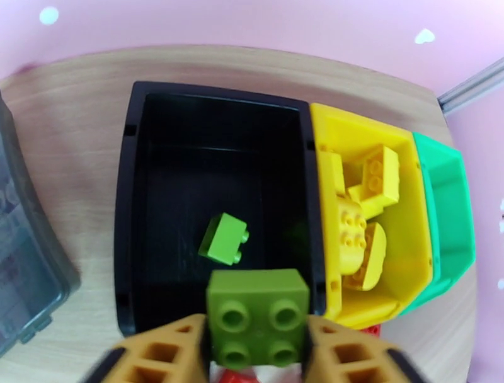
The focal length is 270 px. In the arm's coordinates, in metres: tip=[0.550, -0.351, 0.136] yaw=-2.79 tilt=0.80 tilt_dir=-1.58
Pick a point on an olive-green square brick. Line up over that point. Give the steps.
Olive-green square brick: pixel (259, 312)
Where the gripper would land: (260, 326)
Gap right in the picture ≈ -0.005 m
Gap up in the picture ≈ 0.008 m
Picture right, in the arm's axes = (cos(yaw), sin(yaw)) = (cos(-2.79), sin(-2.79)) = (-0.939, -0.344)
Picture up, in the arm's axes = (-sin(yaw), cos(yaw)) = (0.344, -0.939)
Move = gap right × picture right + gap up × picture up = -0.005 × (-0.939, -0.344) + 0.008 × (0.344, -0.939) = (0.007, -0.006) m
Target = tip + move = (0.550, -0.351) + (0.007, -0.006) = (0.557, -0.357) m
Length of the move = √(0.007² + (-0.006)²) = 0.009 m
Lined up already (within 0.02 m)? 0.009 < 0.02, so yes
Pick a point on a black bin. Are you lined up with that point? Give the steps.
Black bin: pixel (125, 189)
Where the gripper would land: (260, 326)
Gap right in the picture ≈ -0.057 m
Gap up in the picture ≈ 0.059 m
Picture right, in the arm's axes = (cos(yaw), sin(yaw)) = (cos(-2.79), sin(-2.79)) = (-0.939, -0.344)
Picture up, in the arm's axes = (-sin(yaw), cos(yaw)) = (0.344, -0.939)
Move = gap right × picture right + gap up × picture up = -0.057 × (-0.939, -0.344) + 0.059 × (0.344, -0.939) = (0.074, -0.036) m
Target = tip + move = (0.550, -0.351) + (0.074, -0.036) = (0.624, -0.387) m
Length of the move = √(0.074² + (-0.036)²) = 0.082 m
Lined up (within 0.02 m)? 0.082 ≥ 0.02, so no
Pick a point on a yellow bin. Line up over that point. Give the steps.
Yellow bin: pixel (353, 123)
Where the gripper would land: (260, 326)
Gap right in the picture ≈ 0.092 m
Gap up in the picture ≈ 0.125 m
Picture right, in the arm's axes = (cos(yaw), sin(yaw)) = (cos(-2.79), sin(-2.79)) = (-0.939, -0.344)
Picture up, in the arm's axes = (-sin(yaw), cos(yaw)) = (0.344, -0.939)
Move = gap right × picture right + gap up × picture up = 0.092 × (-0.939, -0.344) + 0.125 × (0.344, -0.939) = (-0.043, -0.149) m
Target = tip + move = (0.550, -0.351) + (-0.043, -0.149) = (0.507, -0.500) m
Length of the move = √((-0.043)² + (-0.149)²) = 0.155 m
Lined up already (within 0.02 m)? 0.155 ≥ 0.02, so no
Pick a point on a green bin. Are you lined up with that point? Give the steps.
Green bin: pixel (451, 189)
Where the gripper would land: (260, 326)
Gap right in the picture ≈ 0.288 m
Gap up in the picture ≈ 0.100 m
Picture right, in the arm's axes = (cos(yaw), sin(yaw)) = (cos(-2.79), sin(-2.79)) = (-0.939, -0.344)
Picture up, in the arm's axes = (-sin(yaw), cos(yaw)) = (0.344, -0.939)
Move = gap right × picture right + gap up × picture up = 0.288 × (-0.939, -0.344) + 0.100 × (0.344, -0.939) = (-0.236, -0.193) m
Target = tip + move = (0.550, -0.351) + (-0.236, -0.193) = (0.314, -0.544) m
Length of the move = √((-0.236)² + (-0.193)²) = 0.305 m
Lined up (within 0.02 m)? 0.305 ≥ 0.02, so no
